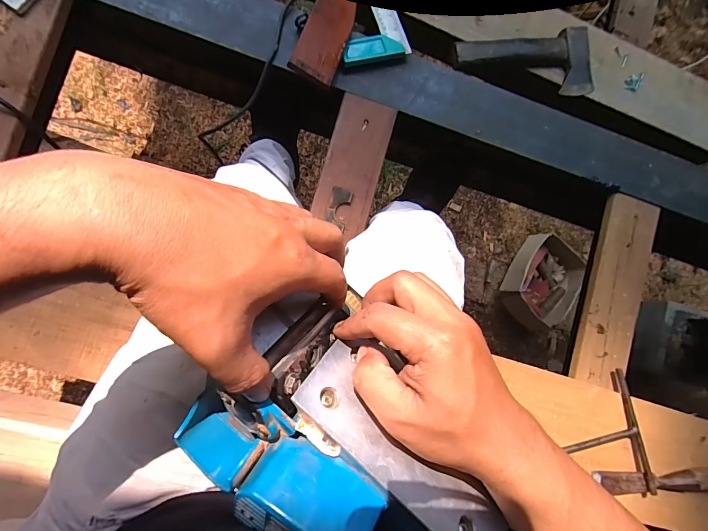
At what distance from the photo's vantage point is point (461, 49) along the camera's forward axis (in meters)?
0.629

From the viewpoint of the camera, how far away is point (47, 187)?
12.3 centimetres

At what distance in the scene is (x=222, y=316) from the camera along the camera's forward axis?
15.7cm

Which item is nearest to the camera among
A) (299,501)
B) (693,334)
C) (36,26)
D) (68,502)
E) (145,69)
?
(299,501)

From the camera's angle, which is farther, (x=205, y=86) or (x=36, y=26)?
(x=205, y=86)

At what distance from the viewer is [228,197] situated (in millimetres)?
175

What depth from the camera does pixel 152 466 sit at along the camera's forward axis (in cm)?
26.8

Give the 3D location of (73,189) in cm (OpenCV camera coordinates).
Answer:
(-9.8, -2.6, 12.6)

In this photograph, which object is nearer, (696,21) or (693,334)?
(693,334)

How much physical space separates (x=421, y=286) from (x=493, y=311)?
1.463 metres

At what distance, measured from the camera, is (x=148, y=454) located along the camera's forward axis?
0.270 meters

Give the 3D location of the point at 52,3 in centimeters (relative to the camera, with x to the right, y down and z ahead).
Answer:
(-44.1, -38.3, 52.8)

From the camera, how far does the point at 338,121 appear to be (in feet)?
1.884

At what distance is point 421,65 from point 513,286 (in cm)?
110.8

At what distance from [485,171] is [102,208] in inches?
28.98

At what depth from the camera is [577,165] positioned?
0.626m

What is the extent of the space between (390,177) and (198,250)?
149.4cm

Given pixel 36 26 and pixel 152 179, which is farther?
pixel 36 26

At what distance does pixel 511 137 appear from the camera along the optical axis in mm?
609

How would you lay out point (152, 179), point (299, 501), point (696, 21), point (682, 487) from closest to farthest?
point (152, 179) < point (299, 501) < point (682, 487) < point (696, 21)

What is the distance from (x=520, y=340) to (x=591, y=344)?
3.432ft

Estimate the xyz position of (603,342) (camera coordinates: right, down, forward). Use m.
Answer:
(0.426, 0.132, 0.617)
